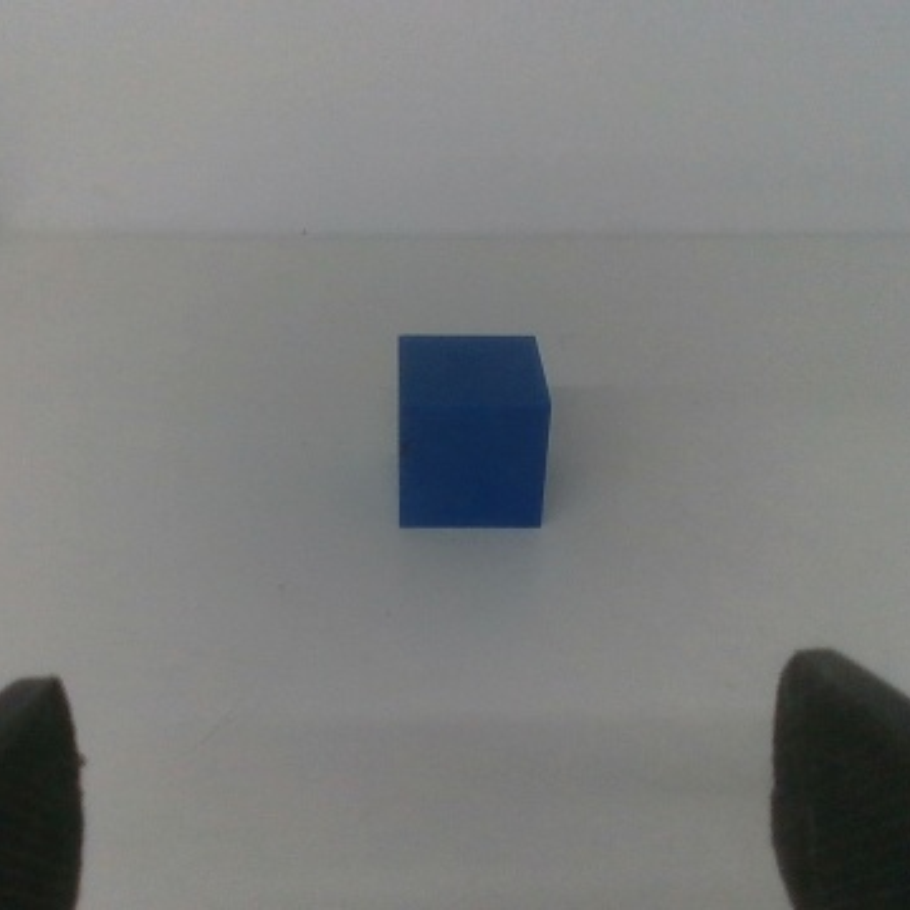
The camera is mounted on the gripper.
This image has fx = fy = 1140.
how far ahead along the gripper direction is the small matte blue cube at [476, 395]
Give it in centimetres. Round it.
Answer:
25
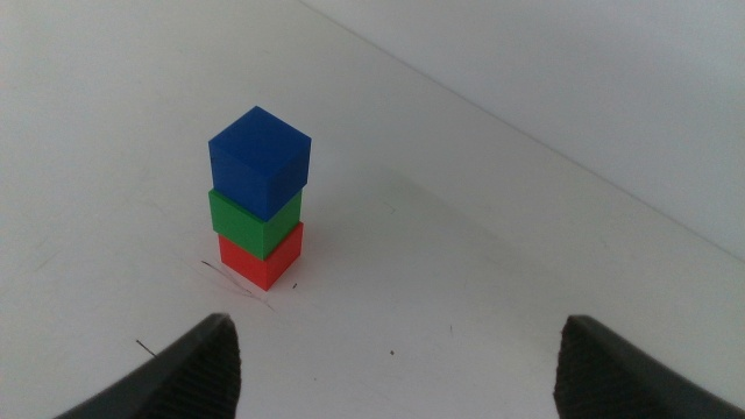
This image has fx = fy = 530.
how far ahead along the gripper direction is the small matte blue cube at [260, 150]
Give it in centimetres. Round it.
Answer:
25
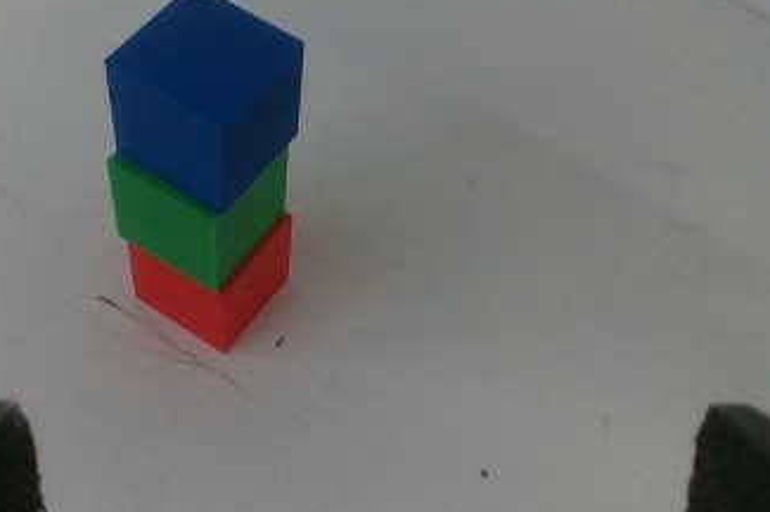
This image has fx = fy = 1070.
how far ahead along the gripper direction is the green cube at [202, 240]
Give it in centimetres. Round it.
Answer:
28
